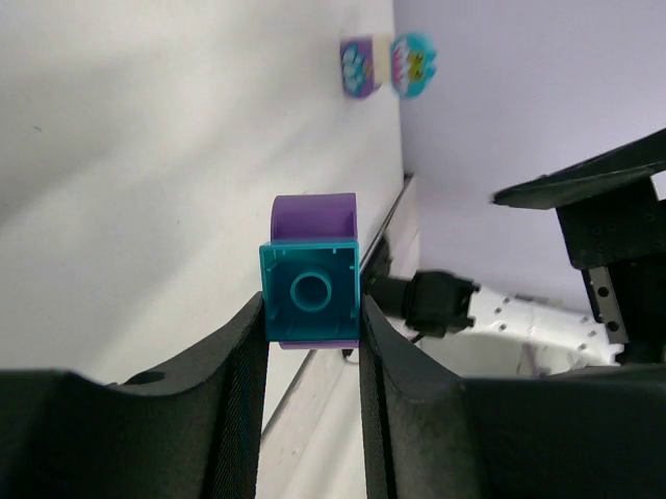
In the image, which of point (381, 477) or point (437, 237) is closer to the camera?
point (381, 477)

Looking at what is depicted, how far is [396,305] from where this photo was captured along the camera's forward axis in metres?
0.556

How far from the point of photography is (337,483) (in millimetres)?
645

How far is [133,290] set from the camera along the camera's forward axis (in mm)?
237

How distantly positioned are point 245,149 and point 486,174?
1.750 feet

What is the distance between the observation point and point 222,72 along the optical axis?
281mm

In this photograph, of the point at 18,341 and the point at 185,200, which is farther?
the point at 185,200

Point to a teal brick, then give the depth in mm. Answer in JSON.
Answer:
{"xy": [311, 292], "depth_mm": 134}

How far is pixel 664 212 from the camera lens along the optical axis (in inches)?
8.00

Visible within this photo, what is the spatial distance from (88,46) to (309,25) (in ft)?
0.781

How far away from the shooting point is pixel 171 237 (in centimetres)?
25.8

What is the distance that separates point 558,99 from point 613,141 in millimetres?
107

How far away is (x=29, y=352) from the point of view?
7.37 inches

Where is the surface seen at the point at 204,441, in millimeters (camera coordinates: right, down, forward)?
(-21, 32, 68)

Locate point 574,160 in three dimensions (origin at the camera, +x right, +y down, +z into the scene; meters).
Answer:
(0.390, -0.147, 0.646)

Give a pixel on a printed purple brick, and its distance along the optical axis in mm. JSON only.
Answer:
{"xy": [360, 69], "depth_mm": 446}

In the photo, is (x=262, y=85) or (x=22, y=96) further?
(x=262, y=85)

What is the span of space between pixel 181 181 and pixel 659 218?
0.270 meters

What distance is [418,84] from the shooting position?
431mm
